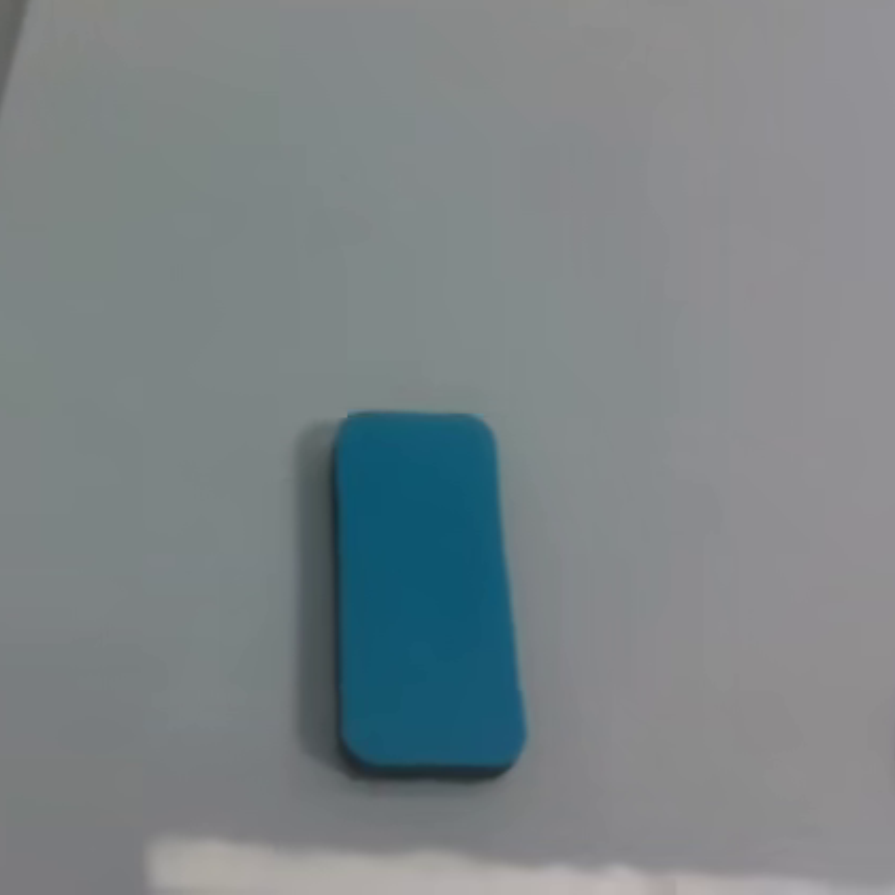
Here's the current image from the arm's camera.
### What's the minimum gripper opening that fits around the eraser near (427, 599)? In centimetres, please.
Roughly 4.7 cm.

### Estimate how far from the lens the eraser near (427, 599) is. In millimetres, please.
About 342 mm.

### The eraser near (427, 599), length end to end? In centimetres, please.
Maybe 10.2 cm.

